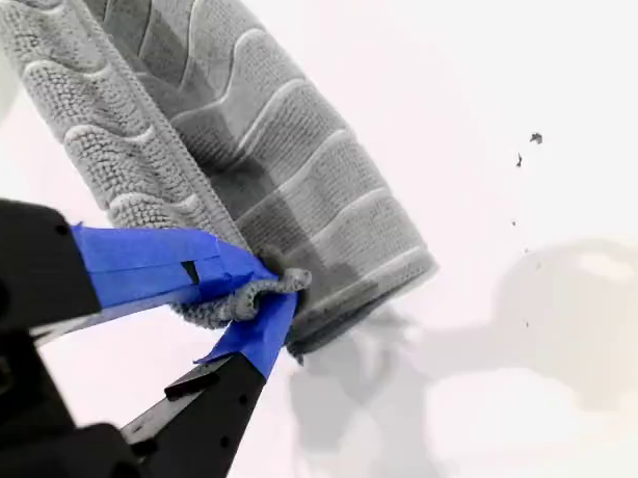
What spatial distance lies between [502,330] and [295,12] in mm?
145

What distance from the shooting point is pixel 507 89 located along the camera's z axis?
155mm

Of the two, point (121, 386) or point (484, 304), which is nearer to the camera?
point (484, 304)

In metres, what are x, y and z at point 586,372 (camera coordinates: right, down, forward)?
(0.094, 0.047, 0.164)

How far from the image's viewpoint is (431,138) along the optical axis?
0.17m

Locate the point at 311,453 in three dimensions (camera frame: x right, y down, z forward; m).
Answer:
(-0.003, 0.095, 0.209)

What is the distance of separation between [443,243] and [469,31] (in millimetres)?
73

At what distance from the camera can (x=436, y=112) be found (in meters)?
0.17

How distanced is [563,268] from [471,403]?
0.204ft

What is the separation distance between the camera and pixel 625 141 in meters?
0.14

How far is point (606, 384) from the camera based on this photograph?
0.530ft

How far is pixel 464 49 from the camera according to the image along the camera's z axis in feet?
0.52

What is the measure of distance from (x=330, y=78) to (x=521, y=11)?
0.07 metres

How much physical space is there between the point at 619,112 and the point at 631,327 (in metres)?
0.07

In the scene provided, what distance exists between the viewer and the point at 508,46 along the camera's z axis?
15.2 cm

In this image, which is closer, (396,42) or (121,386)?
(396,42)

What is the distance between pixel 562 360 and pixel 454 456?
56mm

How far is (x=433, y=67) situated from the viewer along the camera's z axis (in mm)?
165

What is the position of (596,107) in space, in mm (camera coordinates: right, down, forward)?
(85, -40, 144)

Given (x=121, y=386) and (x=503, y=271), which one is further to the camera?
(x=121, y=386)

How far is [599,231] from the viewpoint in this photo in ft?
0.50
